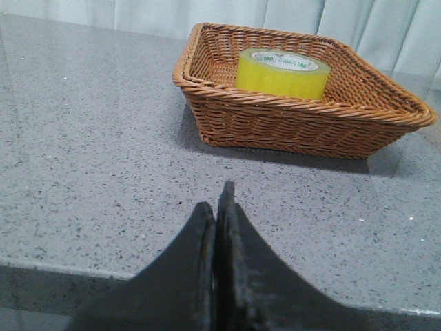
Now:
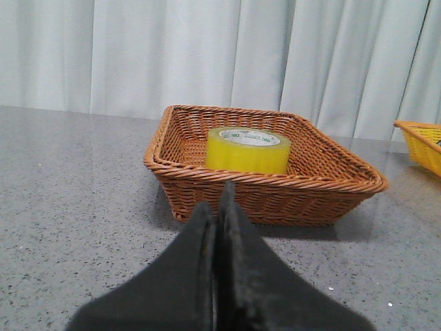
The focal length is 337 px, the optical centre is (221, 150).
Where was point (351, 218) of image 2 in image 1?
[385, 154]
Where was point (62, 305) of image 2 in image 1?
[91, 213]
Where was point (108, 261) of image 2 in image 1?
[136, 175]
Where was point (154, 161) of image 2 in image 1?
[184, 77]
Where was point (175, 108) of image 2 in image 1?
[204, 26]
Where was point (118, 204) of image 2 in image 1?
[145, 122]
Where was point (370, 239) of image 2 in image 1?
[405, 175]
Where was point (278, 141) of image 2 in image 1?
[316, 66]
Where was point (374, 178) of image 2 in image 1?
[421, 111]
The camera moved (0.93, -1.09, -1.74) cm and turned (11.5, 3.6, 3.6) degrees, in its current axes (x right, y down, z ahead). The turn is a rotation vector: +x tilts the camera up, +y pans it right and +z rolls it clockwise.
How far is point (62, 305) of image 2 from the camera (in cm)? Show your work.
In image 1: (91, 213)
Lens distortion: small
Without the rotation = (91, 213) rotated by (-11.5, -3.6, -3.6) degrees = (64, 299)
Disparity in y = 299 - 305 = -6 px, too small to triangulate
Depth by eye: about 22.7 cm
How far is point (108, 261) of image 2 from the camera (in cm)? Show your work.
In image 1: (136, 175)
Lens distortion: small
Without the rotation = (136, 175) rotated by (-11.5, -3.6, -3.6) degrees = (113, 253)
Disparity in y = 253 - 261 = -8 px, too small to triangulate
Depth by eye: about 27.7 cm
